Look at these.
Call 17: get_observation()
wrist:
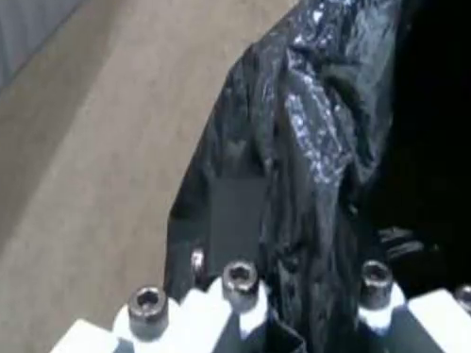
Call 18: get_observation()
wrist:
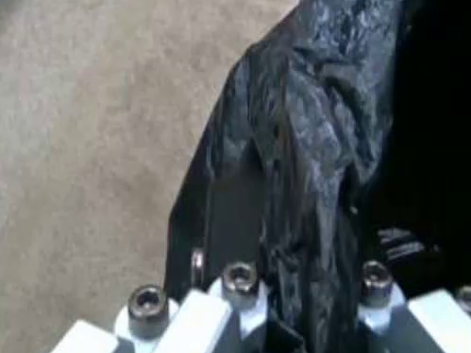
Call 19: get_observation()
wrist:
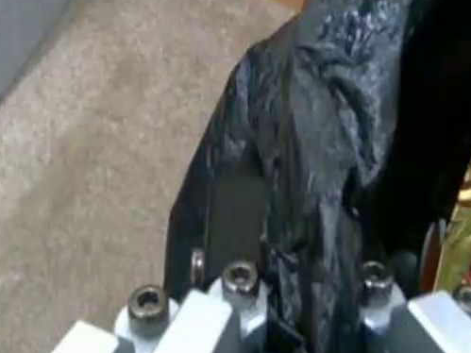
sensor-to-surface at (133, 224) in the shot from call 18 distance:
460 millimeters
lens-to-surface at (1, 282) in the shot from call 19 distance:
430 millimeters
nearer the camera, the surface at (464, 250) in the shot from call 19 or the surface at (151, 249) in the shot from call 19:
the surface at (464, 250) in the shot from call 19
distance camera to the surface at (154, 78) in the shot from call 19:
584 millimeters
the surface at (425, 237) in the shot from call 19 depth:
202 millimeters
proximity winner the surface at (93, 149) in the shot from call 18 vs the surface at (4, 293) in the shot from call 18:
the surface at (4, 293) in the shot from call 18
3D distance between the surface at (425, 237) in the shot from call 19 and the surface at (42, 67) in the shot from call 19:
489 millimeters
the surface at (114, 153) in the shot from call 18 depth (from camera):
490 millimeters
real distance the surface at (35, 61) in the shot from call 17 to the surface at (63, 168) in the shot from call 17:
164 millimeters
